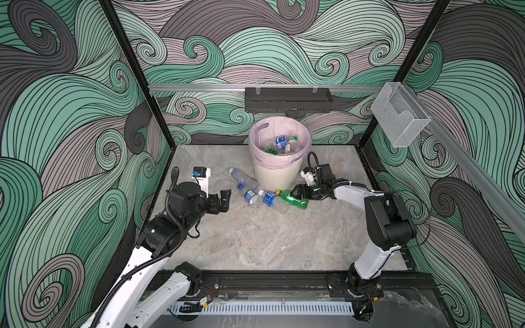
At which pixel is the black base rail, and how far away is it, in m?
(210, 284), 0.760 m
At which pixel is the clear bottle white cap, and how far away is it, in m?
(242, 178), 1.025 m
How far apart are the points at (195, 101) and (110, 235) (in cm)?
71.1
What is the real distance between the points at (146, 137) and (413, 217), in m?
1.303
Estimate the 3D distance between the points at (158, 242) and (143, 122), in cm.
73.7
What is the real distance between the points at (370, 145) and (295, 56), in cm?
69.2
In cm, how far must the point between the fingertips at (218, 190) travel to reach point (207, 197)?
10.5
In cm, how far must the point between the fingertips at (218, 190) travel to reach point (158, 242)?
28.4
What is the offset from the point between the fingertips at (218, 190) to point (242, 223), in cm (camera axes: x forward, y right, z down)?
21.9, 6.9, 18.5
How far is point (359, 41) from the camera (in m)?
0.835
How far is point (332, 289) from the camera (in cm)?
73.9
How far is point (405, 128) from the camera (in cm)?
77.2
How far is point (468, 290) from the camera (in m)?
0.646
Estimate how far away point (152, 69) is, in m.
0.917
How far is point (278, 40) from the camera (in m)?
0.819
